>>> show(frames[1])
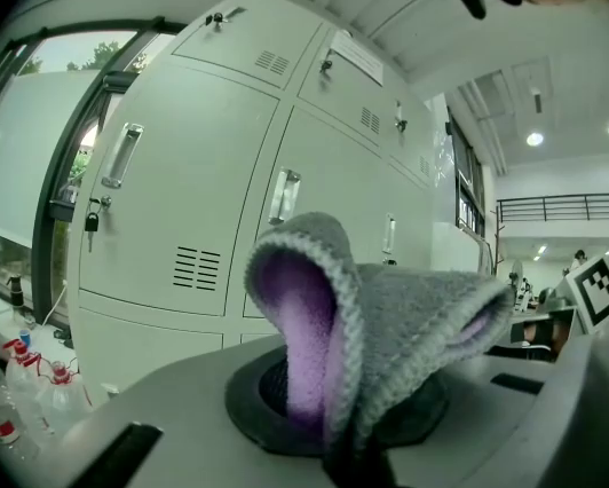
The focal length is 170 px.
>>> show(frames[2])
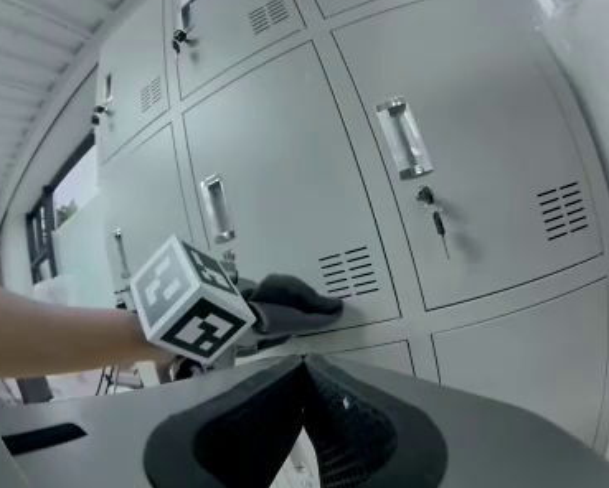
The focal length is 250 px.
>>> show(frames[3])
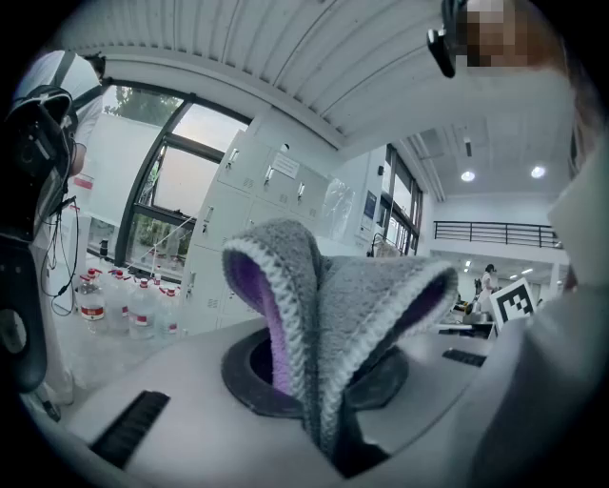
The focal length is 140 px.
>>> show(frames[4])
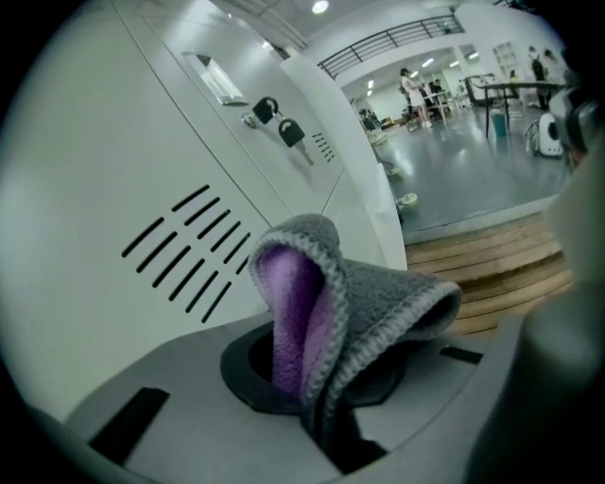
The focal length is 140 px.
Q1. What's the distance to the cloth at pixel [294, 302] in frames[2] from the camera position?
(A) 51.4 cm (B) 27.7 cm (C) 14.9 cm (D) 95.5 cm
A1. B

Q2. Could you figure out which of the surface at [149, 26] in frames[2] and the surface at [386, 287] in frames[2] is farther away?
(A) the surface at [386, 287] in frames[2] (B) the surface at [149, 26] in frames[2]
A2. B

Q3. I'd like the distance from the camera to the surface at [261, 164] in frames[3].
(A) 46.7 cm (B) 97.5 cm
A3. B

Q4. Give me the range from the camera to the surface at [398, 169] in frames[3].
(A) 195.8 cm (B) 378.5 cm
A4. B

